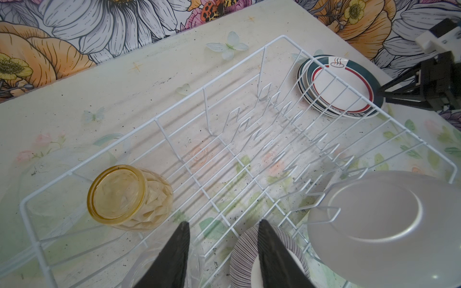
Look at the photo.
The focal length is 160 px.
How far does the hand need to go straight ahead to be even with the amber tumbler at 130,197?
approximately 7.7 cm
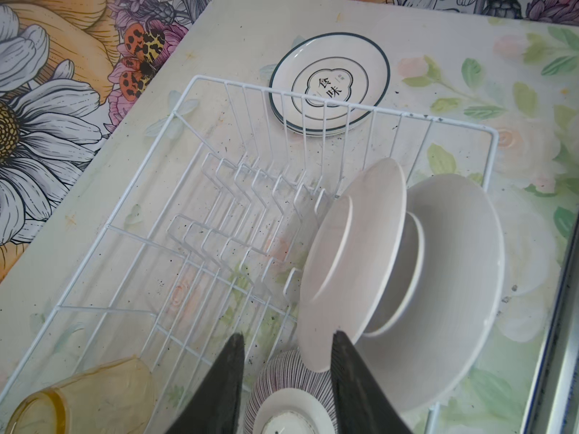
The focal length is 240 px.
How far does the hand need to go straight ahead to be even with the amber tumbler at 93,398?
approximately 7.0 cm
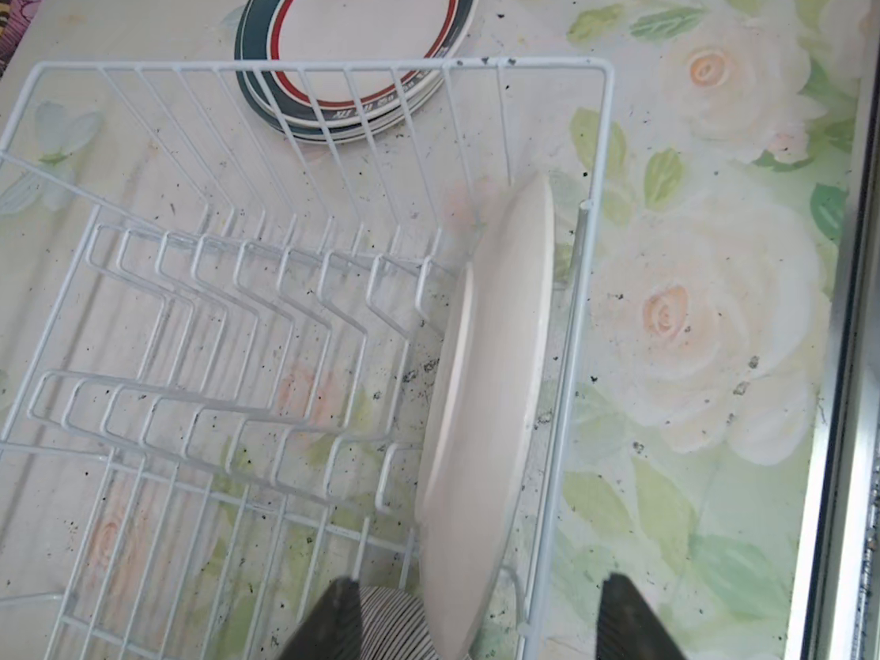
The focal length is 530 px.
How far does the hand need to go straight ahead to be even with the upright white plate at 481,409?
approximately 6.1 cm
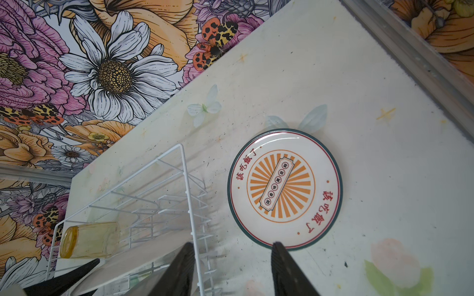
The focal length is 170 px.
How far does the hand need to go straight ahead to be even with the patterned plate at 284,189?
approximately 15.4 cm
